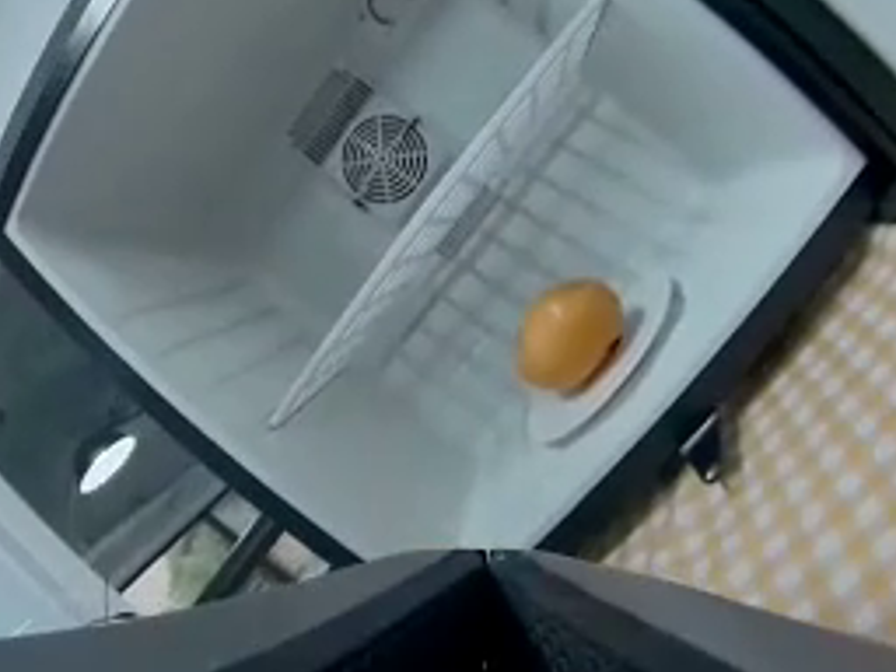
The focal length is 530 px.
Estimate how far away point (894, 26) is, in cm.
17.9
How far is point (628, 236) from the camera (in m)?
0.486
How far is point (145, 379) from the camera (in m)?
0.311
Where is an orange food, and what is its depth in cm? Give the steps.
Location: (572, 327)
Edge pixels: (568, 281), (568, 393)
Span in the image = 393 − 281 = 112 px
True span ≈ 8.1 cm
Depth = focal length × true span ÷ span in the image = 530 × 8.1 ÷ 112 = 38.3 cm
